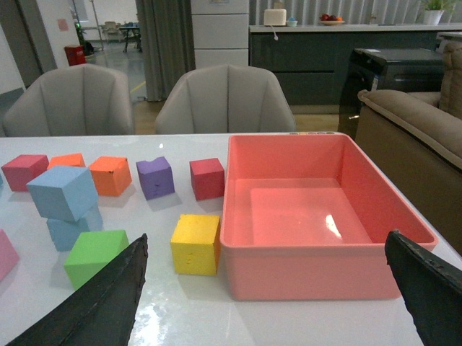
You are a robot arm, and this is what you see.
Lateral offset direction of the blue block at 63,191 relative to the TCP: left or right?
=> Left.
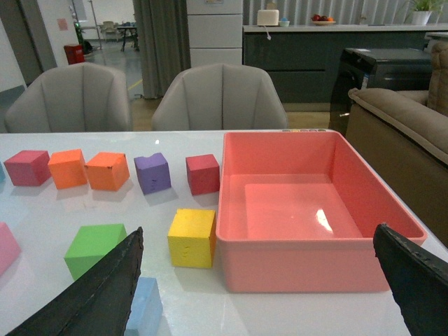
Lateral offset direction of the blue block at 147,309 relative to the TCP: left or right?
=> Left.
